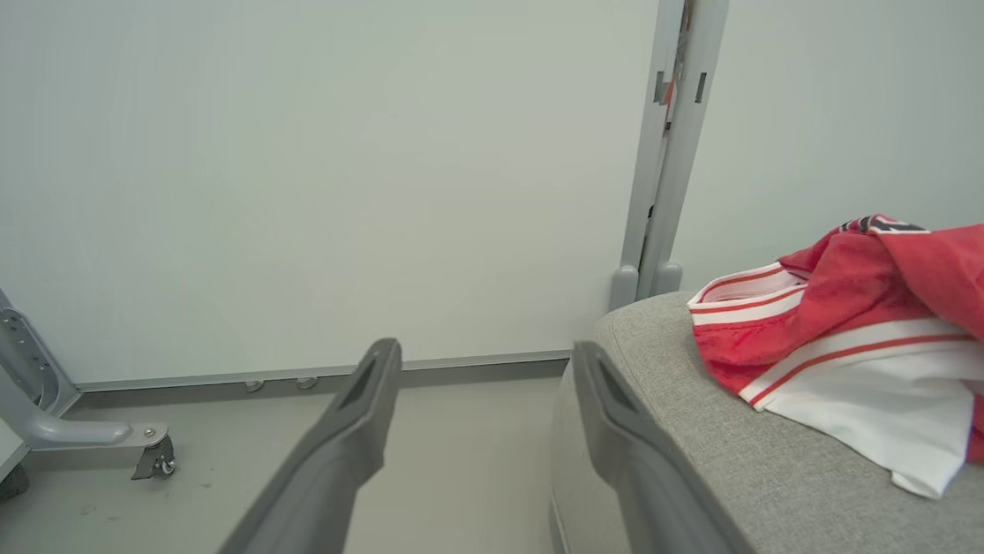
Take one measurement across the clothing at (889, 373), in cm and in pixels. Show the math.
Physical size ≈ 14.8 cm
Endpoints: (833, 231), (938, 496)
Apparent size = √((938 − 833)² + (496 − 231)²) = 285 px
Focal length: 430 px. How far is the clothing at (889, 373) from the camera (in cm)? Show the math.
Distance = focal length × physical size ÷ apparent size = 430 × 14.8 ÷ 285 = 22.3 cm
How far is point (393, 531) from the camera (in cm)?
57.5
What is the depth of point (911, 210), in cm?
63.1
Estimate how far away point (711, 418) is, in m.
0.275
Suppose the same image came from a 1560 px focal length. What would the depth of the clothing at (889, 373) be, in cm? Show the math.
Distance = focal length × physical size ÷ apparent size = 1560 × 14.8 ÷ 285 = 81.0 cm
